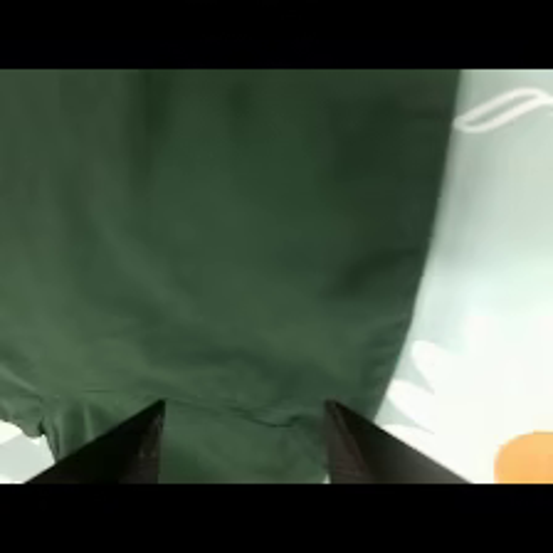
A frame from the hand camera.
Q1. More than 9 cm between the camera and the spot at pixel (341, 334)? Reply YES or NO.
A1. YES.

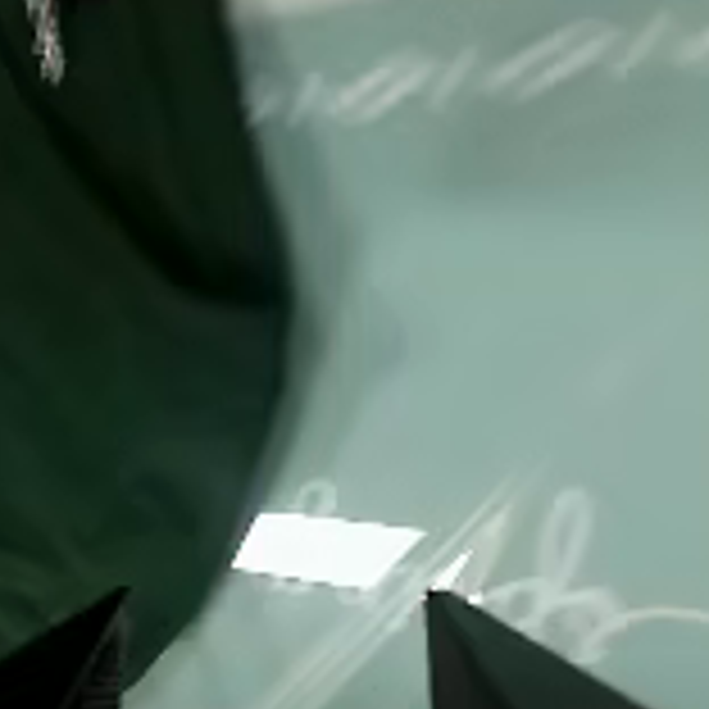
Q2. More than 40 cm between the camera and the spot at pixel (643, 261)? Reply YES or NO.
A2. NO.

